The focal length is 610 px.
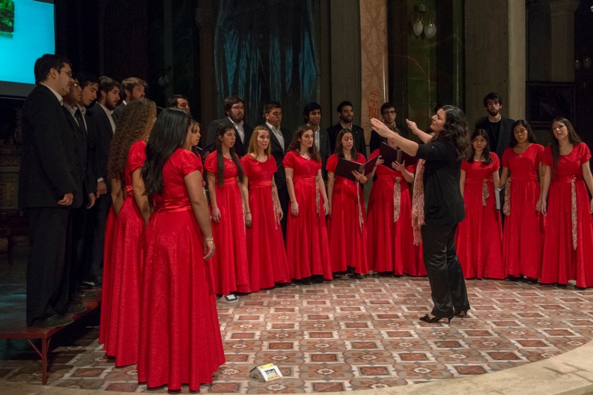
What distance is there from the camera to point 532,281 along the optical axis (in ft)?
19.6

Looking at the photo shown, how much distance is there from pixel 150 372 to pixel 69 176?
4.14ft

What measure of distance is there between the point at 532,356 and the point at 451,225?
3.68ft

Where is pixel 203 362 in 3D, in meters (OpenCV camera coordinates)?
(-0.50, 0.88, 3.22)

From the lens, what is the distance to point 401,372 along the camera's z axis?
3.46m

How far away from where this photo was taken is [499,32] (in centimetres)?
752

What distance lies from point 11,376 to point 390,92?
5.87m

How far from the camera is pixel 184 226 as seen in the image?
320cm

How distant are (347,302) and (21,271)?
4.01 m

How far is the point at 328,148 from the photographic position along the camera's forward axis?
6504 millimetres

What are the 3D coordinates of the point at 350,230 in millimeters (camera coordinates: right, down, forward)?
(553, 336, 6223)

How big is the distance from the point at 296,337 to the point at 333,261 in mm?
2111

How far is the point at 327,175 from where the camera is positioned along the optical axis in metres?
6.52

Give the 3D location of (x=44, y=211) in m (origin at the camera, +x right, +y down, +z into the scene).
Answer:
(-1.49, 0.08, 3.57)

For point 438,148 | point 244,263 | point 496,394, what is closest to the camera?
point 496,394

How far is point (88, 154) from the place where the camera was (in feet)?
14.8

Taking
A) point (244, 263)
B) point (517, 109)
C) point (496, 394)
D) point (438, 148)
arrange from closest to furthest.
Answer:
point (496, 394)
point (438, 148)
point (244, 263)
point (517, 109)

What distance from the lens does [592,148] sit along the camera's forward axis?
11.0 m

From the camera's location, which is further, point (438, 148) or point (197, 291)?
point (438, 148)

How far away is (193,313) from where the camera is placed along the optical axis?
125 inches

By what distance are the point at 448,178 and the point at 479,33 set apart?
13.0 feet

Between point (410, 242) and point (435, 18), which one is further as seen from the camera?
point (435, 18)

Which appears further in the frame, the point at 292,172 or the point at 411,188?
the point at 411,188
